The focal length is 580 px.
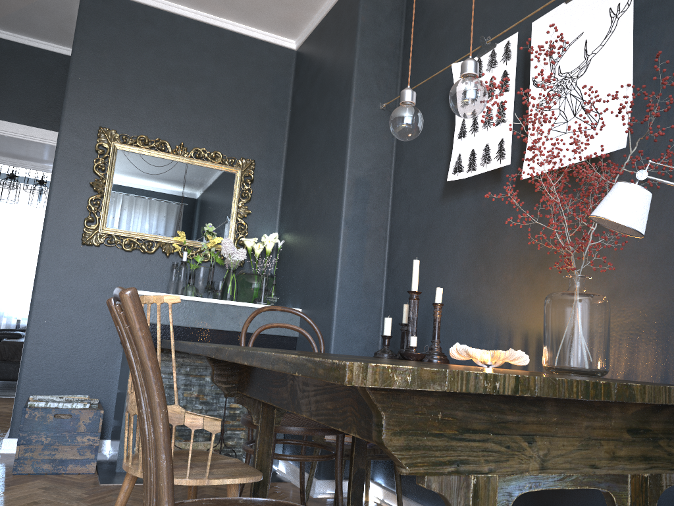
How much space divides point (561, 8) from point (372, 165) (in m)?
1.38

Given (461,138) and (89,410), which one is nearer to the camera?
(461,138)

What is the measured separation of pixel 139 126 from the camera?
3874 mm

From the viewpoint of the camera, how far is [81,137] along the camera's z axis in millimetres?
3715

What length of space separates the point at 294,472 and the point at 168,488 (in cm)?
241

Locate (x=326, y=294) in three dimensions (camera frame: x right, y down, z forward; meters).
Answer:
(-0.06, 0.18, 3.24)

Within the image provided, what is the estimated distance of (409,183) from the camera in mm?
3179

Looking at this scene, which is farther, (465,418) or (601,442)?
(601,442)

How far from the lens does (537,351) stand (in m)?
2.15

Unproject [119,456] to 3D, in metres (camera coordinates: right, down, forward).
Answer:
(-1.16, 1.03, 3.11)

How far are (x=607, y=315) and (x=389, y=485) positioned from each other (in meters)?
1.71

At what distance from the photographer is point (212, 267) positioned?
3.89m

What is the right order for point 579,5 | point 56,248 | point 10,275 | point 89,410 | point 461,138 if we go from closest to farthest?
point 579,5 < point 461,138 < point 89,410 < point 56,248 < point 10,275

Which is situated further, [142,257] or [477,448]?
[142,257]

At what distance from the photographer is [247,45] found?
4.25 m

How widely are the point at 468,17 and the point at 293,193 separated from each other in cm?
164

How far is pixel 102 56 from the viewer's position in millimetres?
3818

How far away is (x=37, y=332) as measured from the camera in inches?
138

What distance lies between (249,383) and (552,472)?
43.6 inches

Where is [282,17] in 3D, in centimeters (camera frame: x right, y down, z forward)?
(-38, -171, 408)

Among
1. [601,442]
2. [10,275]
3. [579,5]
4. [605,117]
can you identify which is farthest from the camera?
[10,275]

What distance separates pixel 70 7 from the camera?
418 centimetres

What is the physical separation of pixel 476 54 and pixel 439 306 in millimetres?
1289
